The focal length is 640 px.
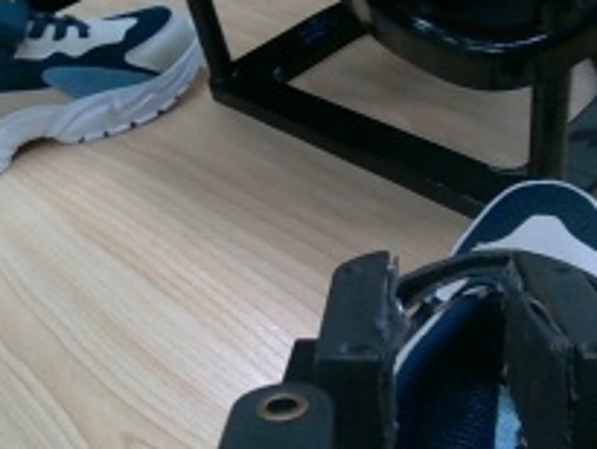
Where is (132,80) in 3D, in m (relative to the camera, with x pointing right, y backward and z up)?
(-0.104, -0.436, 0.092)

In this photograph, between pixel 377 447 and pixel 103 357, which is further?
pixel 103 357

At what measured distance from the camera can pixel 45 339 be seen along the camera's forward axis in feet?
1.045

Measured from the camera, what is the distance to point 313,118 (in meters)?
0.390

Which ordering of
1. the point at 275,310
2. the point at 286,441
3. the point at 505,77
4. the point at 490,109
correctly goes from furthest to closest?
the point at 490,109 > the point at 275,310 > the point at 505,77 > the point at 286,441

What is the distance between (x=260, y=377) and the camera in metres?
0.272

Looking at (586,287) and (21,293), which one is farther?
(21,293)

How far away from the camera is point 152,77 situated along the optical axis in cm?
44.1

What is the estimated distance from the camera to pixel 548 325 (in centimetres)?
8.0

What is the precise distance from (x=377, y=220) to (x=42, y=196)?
208 millimetres

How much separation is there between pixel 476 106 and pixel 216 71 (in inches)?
6.79

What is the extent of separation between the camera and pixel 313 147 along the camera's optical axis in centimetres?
38.6

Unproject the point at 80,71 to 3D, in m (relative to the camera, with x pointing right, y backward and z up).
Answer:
(-0.132, -0.424, 0.094)

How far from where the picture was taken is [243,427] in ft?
0.222

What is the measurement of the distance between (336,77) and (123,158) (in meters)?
0.148

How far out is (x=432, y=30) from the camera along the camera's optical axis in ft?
0.806

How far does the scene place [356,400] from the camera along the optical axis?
0.076 meters

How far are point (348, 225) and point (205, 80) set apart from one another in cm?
19.9

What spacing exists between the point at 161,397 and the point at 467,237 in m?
0.145

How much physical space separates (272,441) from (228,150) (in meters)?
0.347

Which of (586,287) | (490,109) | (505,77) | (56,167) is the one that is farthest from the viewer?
(56,167)

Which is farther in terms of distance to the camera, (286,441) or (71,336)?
(71,336)

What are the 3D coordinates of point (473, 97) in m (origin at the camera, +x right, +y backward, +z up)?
(0.110, -0.390, 0.079)
